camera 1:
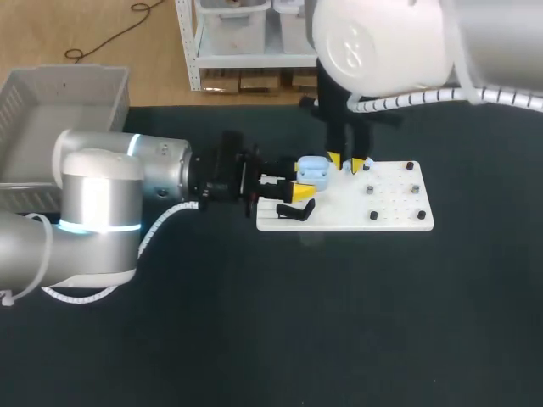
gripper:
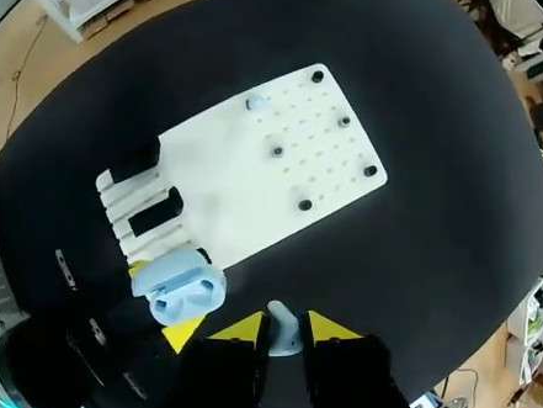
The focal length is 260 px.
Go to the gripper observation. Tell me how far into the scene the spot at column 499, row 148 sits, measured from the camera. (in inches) Roughly 11.2 inches
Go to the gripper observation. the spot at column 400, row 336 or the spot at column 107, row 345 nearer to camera The spot at column 107, row 345
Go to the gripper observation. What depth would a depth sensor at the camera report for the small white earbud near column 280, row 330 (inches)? Roughly 3.8 inches
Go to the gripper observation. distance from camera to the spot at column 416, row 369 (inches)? Roughly 10.5 inches
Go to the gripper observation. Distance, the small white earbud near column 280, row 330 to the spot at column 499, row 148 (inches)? Roughly 16.6 inches
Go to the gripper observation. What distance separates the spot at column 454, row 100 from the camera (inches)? Roughly 11.1 inches
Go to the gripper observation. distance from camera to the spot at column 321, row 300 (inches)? Roughly 10.4 inches
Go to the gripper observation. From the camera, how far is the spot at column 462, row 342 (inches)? Roughly 10.6 inches
